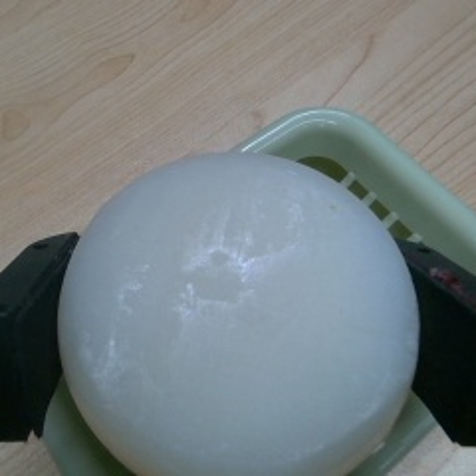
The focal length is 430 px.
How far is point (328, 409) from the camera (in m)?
0.066
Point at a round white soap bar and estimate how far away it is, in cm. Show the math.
Pixel: (238, 322)
Endpoints: (60, 314), (415, 314)
Span in the image = 415 - 60 = 355 px
Physical span ≈ 6.2 cm
Distance = focal length · physical span / span in the image = 430 · 6.2 / 355 = 7.5 cm
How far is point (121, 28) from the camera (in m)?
0.190
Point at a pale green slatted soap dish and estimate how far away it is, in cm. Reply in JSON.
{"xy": [324, 137], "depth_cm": 12.9}
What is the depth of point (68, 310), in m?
0.076
